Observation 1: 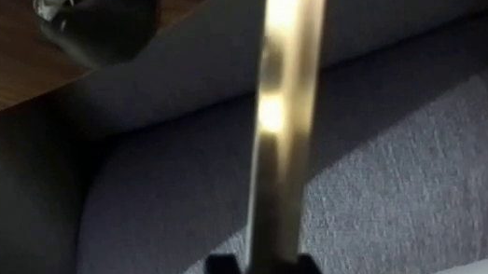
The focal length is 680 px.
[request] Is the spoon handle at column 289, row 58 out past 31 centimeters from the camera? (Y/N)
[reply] N.
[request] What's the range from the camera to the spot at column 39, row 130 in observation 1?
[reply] Approx. 122 centimeters.
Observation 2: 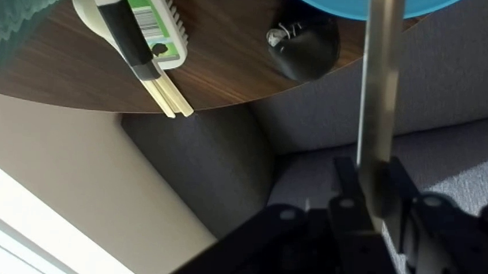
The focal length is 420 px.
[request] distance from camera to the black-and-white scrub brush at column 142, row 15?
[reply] Approx. 33 centimeters.
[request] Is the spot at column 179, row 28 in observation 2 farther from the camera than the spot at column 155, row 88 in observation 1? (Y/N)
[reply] N.
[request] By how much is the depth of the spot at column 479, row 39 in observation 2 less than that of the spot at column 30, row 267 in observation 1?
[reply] 41 centimeters.
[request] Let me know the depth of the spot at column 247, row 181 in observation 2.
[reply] Approx. 126 centimeters.
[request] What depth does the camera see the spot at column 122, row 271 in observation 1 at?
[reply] Approx. 127 centimeters.
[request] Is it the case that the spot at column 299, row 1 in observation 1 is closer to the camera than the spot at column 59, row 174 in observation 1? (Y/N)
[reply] Y.
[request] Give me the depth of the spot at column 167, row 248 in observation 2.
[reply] Approx. 127 centimeters.
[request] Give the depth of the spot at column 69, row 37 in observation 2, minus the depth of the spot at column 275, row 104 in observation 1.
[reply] 24 centimeters.
